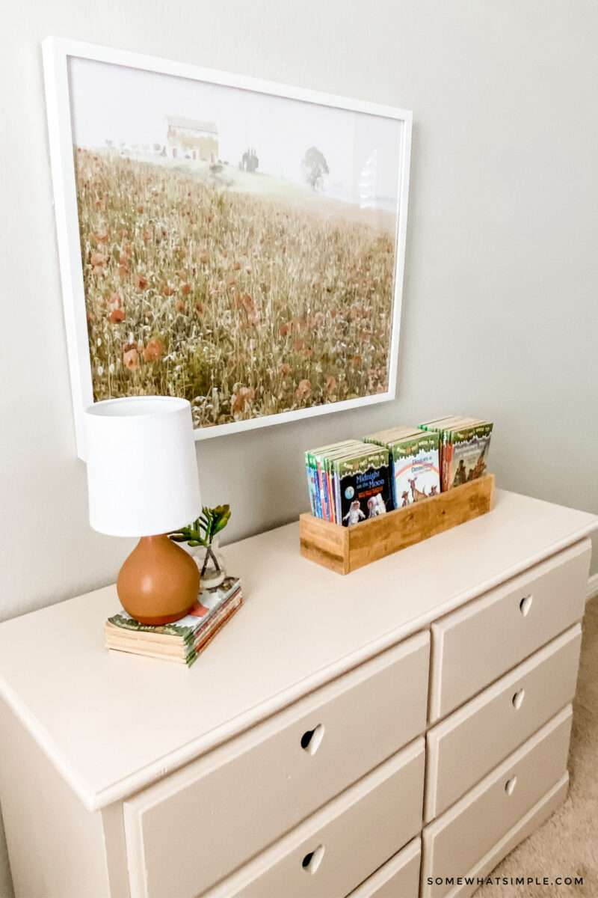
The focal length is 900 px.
Need the children's book at (171, 646)'s length. (Unit: m)
Somewhere around 0.22m.
I'd like to know the width of the framed landscape print at (226, 239). (Unit: m)
The framed landscape print at (226, 239): about 0.91m.
Does the table lamp at (146, 498) measure less than 0.37m from side to side? (Y/N)
Y.
What's the real length of the table lamp at (146, 498), longest dimension, in m?
Somewhere around 0.34m.
